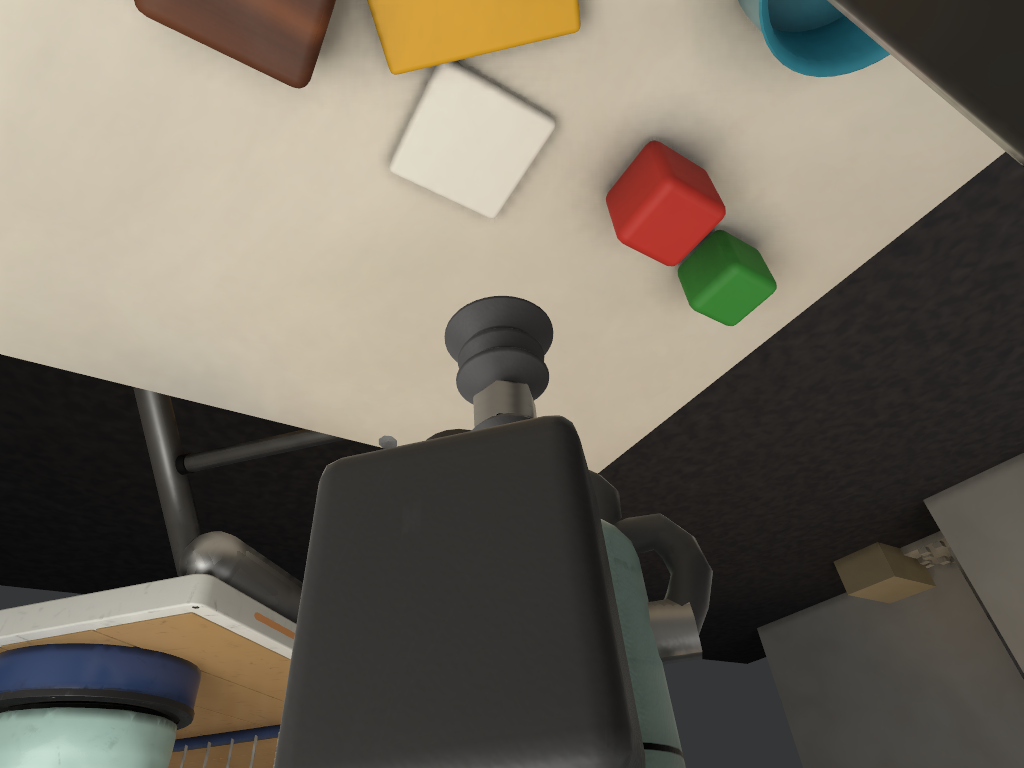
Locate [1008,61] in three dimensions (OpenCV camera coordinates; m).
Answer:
(0.057, -0.037, 0.068)

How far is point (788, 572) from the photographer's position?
3217 mm

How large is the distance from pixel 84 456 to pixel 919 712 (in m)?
3.973

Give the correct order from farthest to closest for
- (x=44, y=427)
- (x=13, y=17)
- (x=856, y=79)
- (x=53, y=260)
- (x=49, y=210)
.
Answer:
(x=44, y=427), (x=53, y=260), (x=49, y=210), (x=856, y=79), (x=13, y=17)

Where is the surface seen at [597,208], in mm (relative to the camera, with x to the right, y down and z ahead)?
(68, -140, 471)

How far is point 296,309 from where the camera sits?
1.733 feet

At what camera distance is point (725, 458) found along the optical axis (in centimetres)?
223.1

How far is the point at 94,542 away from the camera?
236.1 centimetres

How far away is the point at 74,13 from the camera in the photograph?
1.122 feet

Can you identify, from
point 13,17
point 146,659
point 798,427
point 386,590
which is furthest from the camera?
point 798,427

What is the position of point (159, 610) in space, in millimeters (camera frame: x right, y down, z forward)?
(-269, 173, 448)

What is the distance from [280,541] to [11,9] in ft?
7.916

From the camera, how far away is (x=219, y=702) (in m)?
0.661

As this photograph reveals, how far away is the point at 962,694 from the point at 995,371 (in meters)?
1.980

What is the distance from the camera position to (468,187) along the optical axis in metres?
0.436

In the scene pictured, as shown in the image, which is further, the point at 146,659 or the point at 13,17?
the point at 146,659

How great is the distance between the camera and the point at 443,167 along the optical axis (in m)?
0.423

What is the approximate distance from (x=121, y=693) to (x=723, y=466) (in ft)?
6.984

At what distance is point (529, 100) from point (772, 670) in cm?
431.1

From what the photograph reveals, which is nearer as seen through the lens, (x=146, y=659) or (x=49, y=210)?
(x=49, y=210)

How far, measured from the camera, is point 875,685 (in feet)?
10.726

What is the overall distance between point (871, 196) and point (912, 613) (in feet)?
11.841

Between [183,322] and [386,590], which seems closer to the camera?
[386,590]
